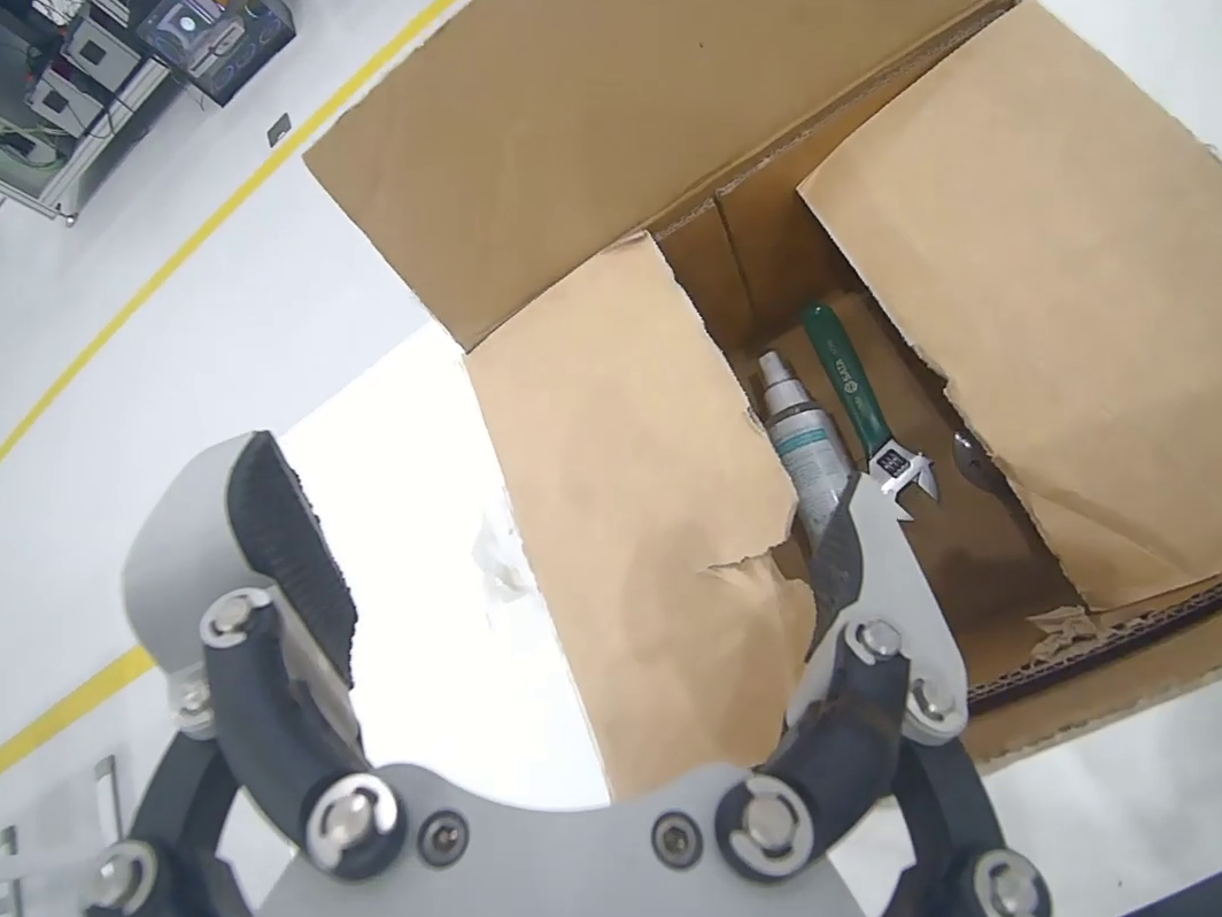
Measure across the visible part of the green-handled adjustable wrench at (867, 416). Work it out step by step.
Physical size ≈ 12.2 cm
Edges: (802, 315), (910, 483)
Apparent size = √((910 - 802)² + (483 - 315)²) = 200 px
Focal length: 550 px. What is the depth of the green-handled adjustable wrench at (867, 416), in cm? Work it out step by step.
Distance = focal length × physical size / apparent size = 550 × 12.2 / 200 = 33.5 cm
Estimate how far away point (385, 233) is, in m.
0.242
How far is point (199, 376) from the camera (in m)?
1.822
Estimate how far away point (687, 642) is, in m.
0.204
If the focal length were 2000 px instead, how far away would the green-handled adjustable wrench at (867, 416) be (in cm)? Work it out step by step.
Distance = focal length × physical size / apparent size = 2000 × 12.2 / 200 = 122.0 cm
